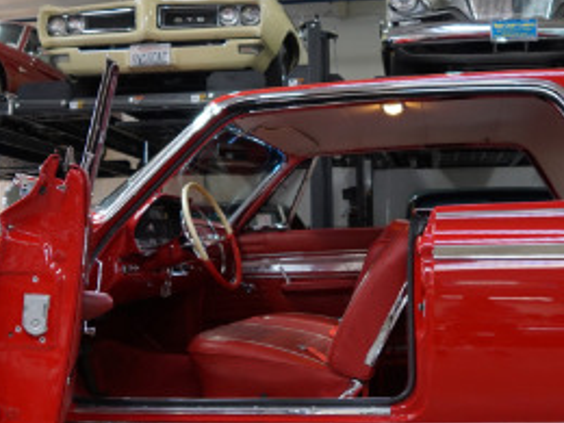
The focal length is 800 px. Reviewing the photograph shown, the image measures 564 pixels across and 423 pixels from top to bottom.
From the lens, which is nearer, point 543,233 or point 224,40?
point 543,233

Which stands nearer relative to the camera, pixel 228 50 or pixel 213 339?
pixel 213 339

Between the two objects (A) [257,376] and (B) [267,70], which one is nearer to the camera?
(A) [257,376]

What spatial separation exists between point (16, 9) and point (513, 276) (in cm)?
1315

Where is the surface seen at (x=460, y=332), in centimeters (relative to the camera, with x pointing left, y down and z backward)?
(-52, 36, -232)

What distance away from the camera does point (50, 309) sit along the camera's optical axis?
2.39m

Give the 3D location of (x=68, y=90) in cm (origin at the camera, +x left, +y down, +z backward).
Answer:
(145, -82, -542)

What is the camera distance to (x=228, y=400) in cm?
254

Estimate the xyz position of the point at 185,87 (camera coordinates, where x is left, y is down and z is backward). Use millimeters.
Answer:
(698, -892, -5773)

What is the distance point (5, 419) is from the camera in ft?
7.85

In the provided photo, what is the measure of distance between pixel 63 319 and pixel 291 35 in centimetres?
444

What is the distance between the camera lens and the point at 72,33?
567 cm

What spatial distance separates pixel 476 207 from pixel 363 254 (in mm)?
1460

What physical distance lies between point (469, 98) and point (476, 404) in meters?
1.01

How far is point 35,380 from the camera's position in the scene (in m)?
2.38

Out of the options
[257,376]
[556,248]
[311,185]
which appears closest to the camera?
[556,248]

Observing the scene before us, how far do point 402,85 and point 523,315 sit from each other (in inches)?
33.1

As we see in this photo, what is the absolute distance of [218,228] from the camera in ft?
11.9

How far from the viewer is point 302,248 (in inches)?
157

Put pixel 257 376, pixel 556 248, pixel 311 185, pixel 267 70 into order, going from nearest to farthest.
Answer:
1. pixel 556 248
2. pixel 257 376
3. pixel 311 185
4. pixel 267 70

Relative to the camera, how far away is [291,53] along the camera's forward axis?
258 inches

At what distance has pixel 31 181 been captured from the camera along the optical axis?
250 centimetres

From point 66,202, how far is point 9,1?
12140 mm
